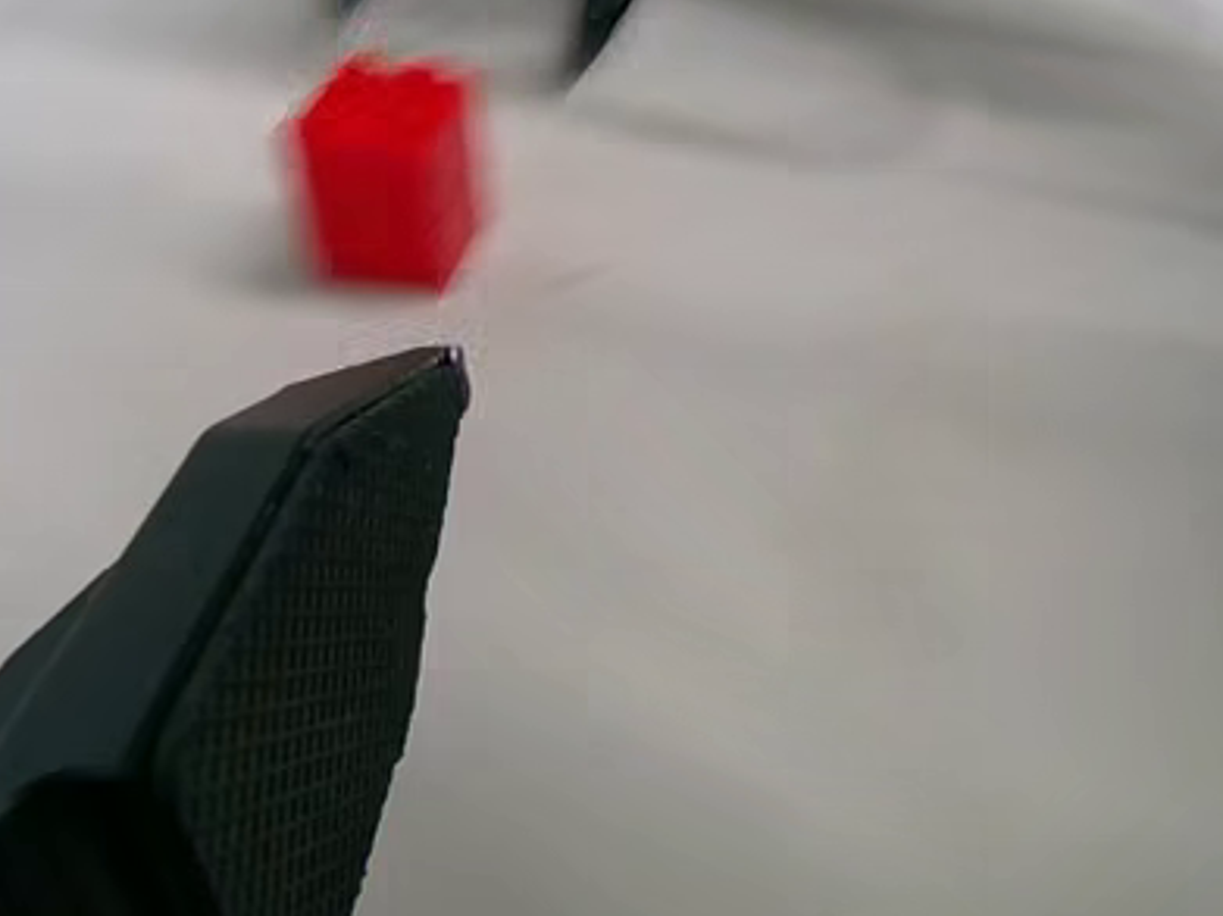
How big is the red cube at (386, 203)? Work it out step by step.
True size ≈ 4.6 cm
Edge pixels: (386, 64), (386, 282)
Apparent size = 282 - 64 = 218 px
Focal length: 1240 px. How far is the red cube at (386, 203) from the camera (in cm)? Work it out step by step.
Distance from the camera = focal length × true size / apparent size = 1240 × 4.6 / 218 = 26.2 cm
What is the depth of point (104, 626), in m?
0.061
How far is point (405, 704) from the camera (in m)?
0.083
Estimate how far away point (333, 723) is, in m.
0.071
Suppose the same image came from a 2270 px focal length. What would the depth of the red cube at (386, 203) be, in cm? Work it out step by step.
Distance from the camera = focal length × true size / apparent size = 2270 × 4.6 / 218 = 47.9 cm
